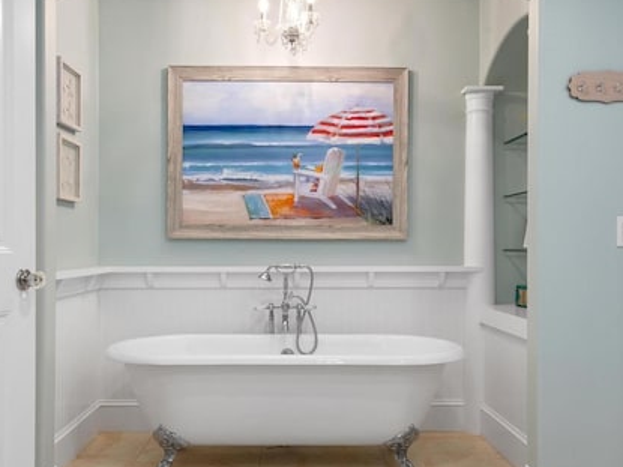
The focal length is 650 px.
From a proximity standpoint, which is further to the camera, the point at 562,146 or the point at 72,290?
the point at 72,290

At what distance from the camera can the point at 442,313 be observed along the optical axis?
12.6 ft

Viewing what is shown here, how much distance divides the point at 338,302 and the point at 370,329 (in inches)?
9.6

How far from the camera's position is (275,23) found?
3801 mm

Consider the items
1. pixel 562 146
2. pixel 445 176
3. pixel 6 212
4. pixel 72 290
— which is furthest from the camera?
pixel 445 176

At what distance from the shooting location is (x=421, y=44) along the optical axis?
3866 mm

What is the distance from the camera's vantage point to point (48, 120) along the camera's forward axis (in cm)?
253

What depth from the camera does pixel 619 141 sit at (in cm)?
257

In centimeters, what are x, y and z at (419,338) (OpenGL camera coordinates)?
(57, -56, -345)

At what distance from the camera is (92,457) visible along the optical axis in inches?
127

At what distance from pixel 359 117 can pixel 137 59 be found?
135cm

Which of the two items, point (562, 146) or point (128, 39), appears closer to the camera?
point (562, 146)

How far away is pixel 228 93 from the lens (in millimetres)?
3780

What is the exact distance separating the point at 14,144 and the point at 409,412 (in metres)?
1.96

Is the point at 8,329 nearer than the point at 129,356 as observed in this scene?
Yes

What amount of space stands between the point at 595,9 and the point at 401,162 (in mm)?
1423

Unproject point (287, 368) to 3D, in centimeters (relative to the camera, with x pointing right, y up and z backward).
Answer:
(-11, -59, -282)

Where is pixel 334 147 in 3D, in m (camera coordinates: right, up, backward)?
(0.13, 0.50, -3.80)

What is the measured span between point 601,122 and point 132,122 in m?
2.50

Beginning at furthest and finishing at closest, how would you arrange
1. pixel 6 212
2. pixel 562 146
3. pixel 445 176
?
pixel 445 176
pixel 562 146
pixel 6 212

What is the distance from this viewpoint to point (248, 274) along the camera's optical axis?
3742 millimetres

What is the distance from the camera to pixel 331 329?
12.4 feet

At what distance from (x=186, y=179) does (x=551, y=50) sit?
2.07 meters
